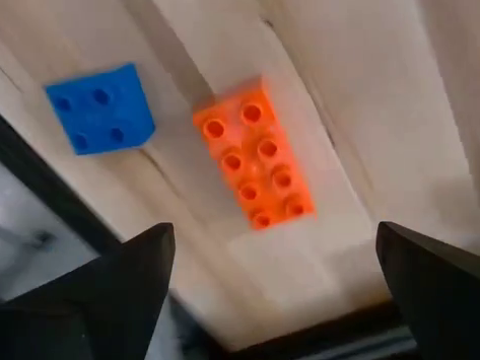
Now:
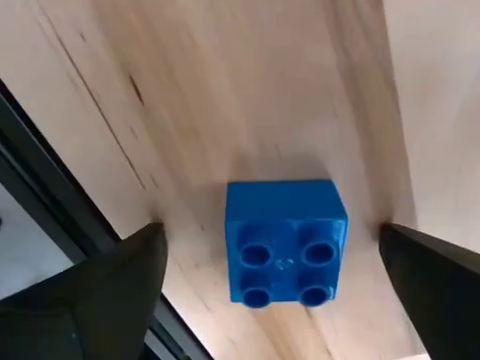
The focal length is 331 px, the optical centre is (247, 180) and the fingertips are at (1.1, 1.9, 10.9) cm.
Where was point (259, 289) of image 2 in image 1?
[76, 133]
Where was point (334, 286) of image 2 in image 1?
[131, 124]
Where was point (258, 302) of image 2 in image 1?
[81, 144]
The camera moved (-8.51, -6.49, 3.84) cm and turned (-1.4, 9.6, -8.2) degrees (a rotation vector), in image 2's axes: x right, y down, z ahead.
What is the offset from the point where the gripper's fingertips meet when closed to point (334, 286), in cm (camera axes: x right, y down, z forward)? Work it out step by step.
Match in image 1: (131, 124)
Lens distortion: small
With the camera's turn undone = (131, 124) rotated by (1.4, -9.6, 8.2) degrees = (74, 90)
Disparity in x = 74 - 334 = -260 px
Pixels from centre = 74 - 247 = -173 px
Depth = (focal length * move right - pixels from centre * move ahead) / disparity = (331 * (-8.51) - (-173) * 3.84) / (-260) = (-2816.81 - (-664.32)) / (-260) = -2152.49 / (-260) = 8.3 cm
Right of the camera = (x - centre x) * depth / focal length = (334 - 247) * 8.3 / 331 = 2.2 cm
Down from the camera = (y - centre y) * depth / focal length = (286 - 180) * 8.3 / 331 = 2.7 cm
From the fingertips = (right, down, depth) - fingertips = (2.2, 2.7, 8.3) - (1.1, 1.9, 10.9) = (1.1, 0.8, -2.6) cm
Between the fingers? maybe
